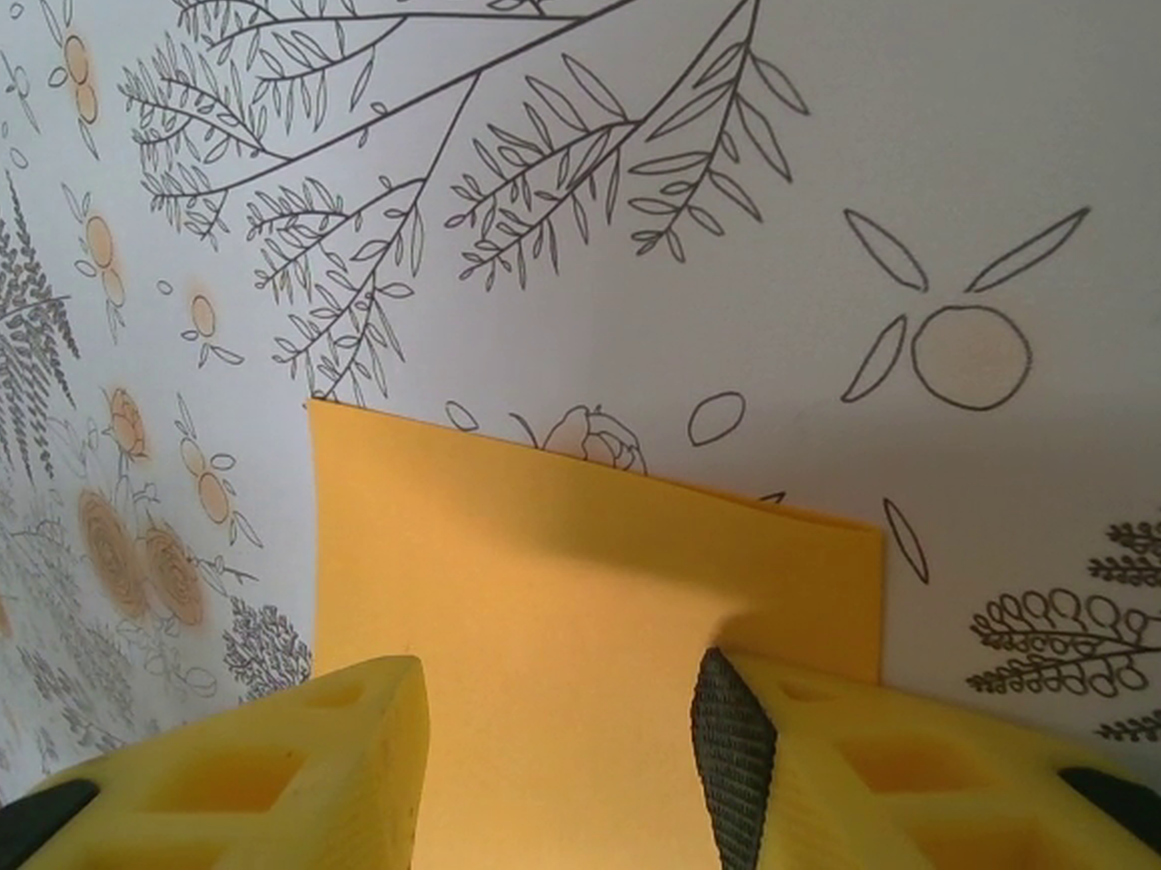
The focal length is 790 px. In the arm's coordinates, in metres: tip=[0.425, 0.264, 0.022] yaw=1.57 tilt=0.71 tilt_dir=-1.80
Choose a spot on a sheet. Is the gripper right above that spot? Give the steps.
Sheet: pixel (580, 592)
Where the gripper would land: (621, 649)
Error right in the image ≈ -0.007 m
Error up in the image ≈ 0.006 m
Image right, in the arm's axes = (cos(yaw), sin(yaw)) = (cos(1.57), sin(1.57)) = (0.001, 1.000)
Image up, in the arm's axes = (-sin(yaw), cos(yaw)) = (-1.000, 0.001)
Move = error right · image right + error up · image up = -0.007 · (0.001, 1.000) + 0.006 · (-1.000, 0.001) = (-0.006, -0.007) m
Goal = tip + move = (0.425, 0.264) + (-0.006, -0.007) = (0.419, 0.257) m
Distance to move = √((-0.006)² + (-0.007)²) = 0.009 m
Lined up (within 0.02 m)? 0.009 < 0.02, so yes
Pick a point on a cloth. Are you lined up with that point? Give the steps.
Cloth: pixel (620, 149)
Where the gripper would land: (621, 649)
Error right in the image ≈ 0.000 m
Error up in the image ≈ 0.061 m
Image right, in the arm's axes = (cos(yaw), sin(yaw)) = (cos(1.57), sin(1.57)) = (0.001, 1.000)
Image up, in the arm's axes = (-sin(yaw), cos(yaw)) = (-1.000, 0.001)
Move = error right · image right + error up · image up = 0.000 · (0.001, 1.000) + 0.061 · (-1.000, 0.001) = (-0.061, 0.000) m
Goal = tip + move = (0.425, 0.264) + (-0.061, 0.000) = (0.364, 0.264) m
Distance to move = √((-0.061)² + 0.000²) = 0.061 m
Lined up (within 0.02 m)? 0.061 ≥ 0.02, so no
